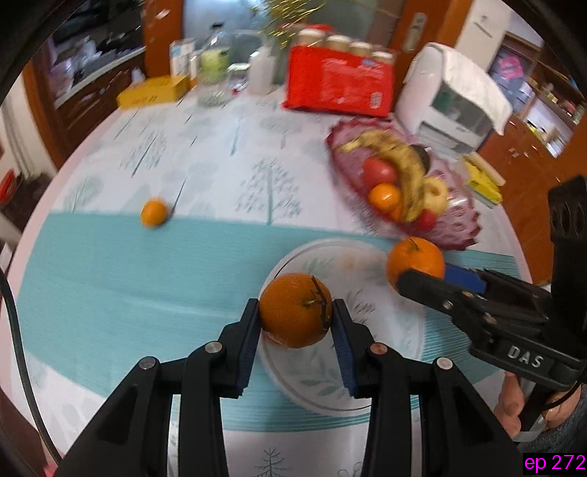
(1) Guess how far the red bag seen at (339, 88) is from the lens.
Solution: 404 mm
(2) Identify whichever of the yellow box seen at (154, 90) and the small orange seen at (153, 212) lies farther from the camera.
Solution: The yellow box
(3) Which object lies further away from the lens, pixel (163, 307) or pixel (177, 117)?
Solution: Pixel (177, 117)
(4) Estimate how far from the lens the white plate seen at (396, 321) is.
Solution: 234 mm
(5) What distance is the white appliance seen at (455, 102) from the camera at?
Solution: 366 mm
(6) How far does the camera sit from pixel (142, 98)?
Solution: 379 mm
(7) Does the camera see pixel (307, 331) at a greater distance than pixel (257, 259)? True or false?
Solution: False
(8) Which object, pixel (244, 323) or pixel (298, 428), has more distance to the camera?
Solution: Pixel (298, 428)
